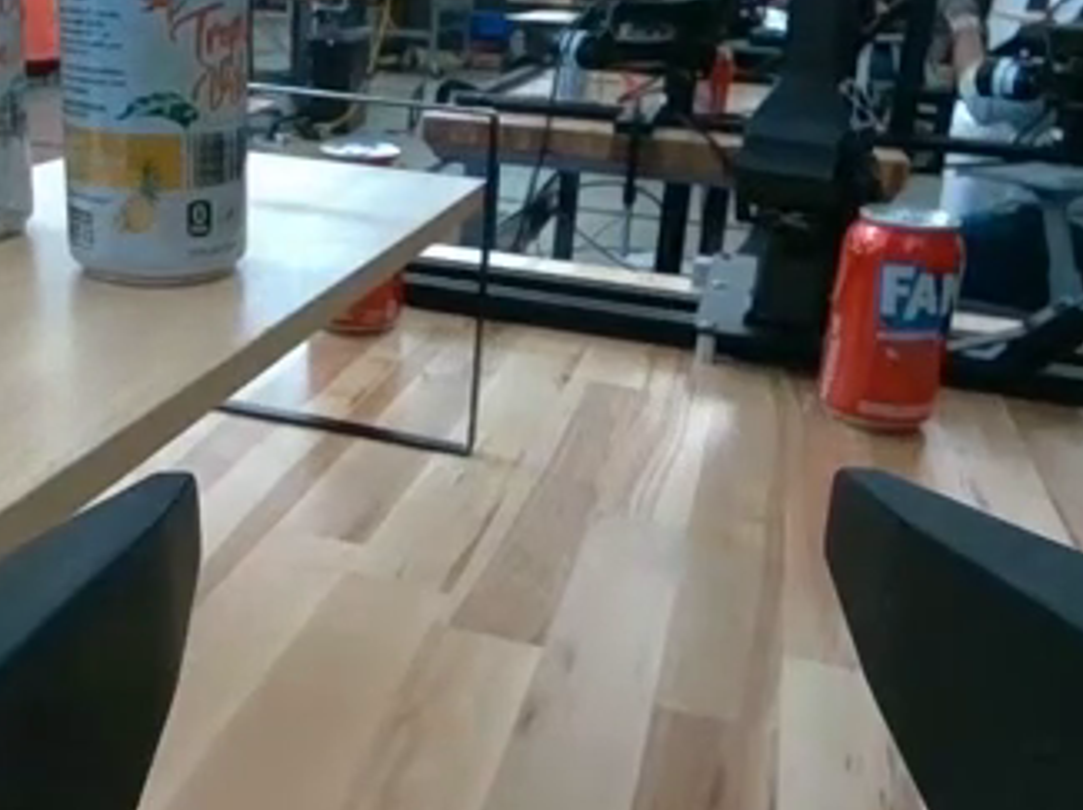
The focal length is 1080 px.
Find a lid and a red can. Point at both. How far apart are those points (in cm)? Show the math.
Lid: at (898, 215), depth ≈ 62.8 cm
Red can: at (898, 281), depth ≈ 61.1 cm
Difference in the image plane ≈ 4.0 cm
Depth difference = 62.8 − 61.1 = 1.7 cm
Total distance = √(difference in the image plane² + depth difference²) = √(4.0² + 1.7²) = 4.3 cm
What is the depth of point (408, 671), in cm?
39.9
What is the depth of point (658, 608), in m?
0.45
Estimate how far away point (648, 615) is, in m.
0.44
